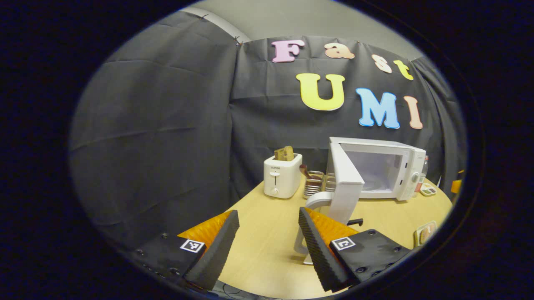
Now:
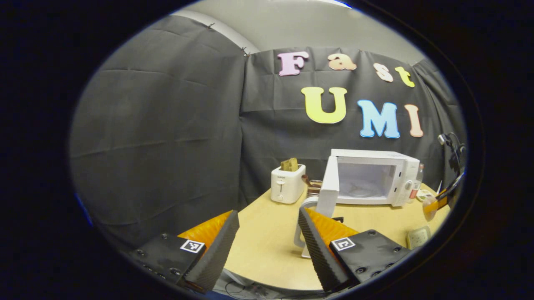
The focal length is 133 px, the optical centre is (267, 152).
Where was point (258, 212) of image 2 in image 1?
[250, 208]
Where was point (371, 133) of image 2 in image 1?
[370, 122]
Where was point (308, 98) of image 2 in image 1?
[303, 84]
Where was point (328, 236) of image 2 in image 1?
on the gripper
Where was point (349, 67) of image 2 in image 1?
[347, 56]
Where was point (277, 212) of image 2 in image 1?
[272, 208]
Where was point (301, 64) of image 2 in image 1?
[296, 51]
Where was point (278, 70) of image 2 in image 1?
[271, 57]
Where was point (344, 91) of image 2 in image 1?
[342, 78]
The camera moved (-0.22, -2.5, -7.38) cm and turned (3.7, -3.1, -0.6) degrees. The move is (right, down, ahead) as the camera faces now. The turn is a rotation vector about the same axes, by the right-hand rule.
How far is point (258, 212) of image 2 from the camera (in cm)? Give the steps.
Match in image 1: (250, 208)
Lens distortion: too large to triangulate
Depth ≈ 54.6 cm
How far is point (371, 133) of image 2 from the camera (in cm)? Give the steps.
Match in image 1: (370, 122)
Lens distortion: too large to triangulate
Depth ≈ 76.7 cm
